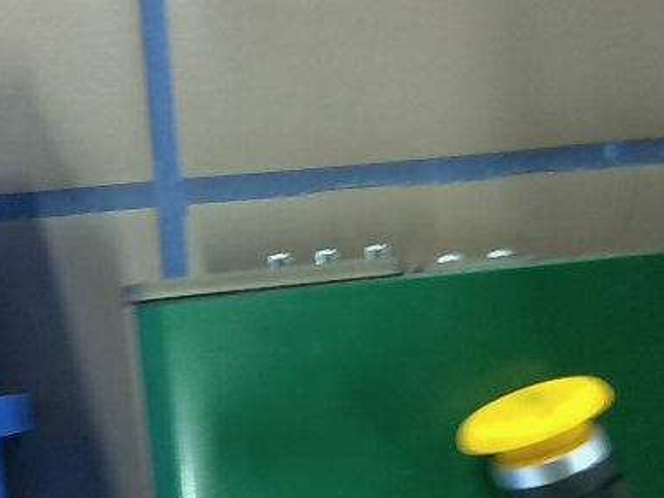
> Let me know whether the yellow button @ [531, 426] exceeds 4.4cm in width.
No
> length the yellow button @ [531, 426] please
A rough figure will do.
About 4cm, I think.
